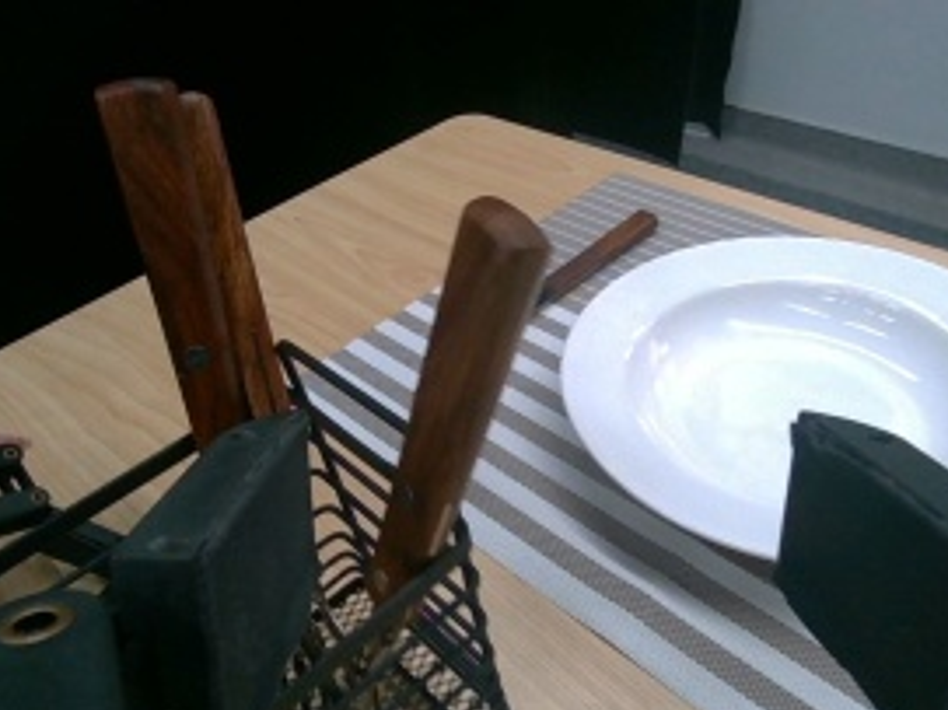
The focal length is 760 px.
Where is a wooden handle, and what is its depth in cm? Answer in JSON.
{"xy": [456, 393], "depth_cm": 13.1}
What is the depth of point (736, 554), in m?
0.302
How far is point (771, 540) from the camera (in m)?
0.268
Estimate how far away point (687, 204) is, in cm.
50.3
